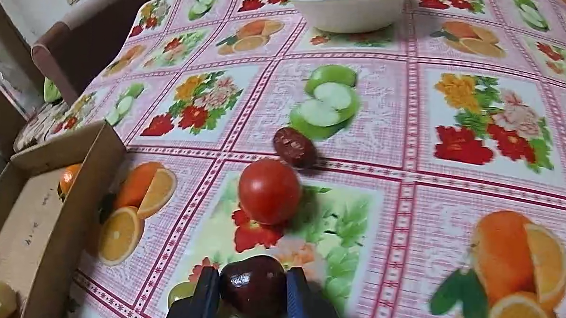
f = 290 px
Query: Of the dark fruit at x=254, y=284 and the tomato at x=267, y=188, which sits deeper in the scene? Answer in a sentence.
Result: From the camera's viewpoint, the farther of the dark fruit at x=254, y=284 and the tomato at x=267, y=188 is the tomato.
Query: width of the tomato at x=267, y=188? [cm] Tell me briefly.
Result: The width of the tomato at x=267, y=188 is 3.1 cm.
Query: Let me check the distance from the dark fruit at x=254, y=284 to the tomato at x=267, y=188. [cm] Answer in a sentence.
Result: A straight line from the dark fruit at x=254, y=284 to the tomato at x=267, y=188 would be 4.6 cm long.
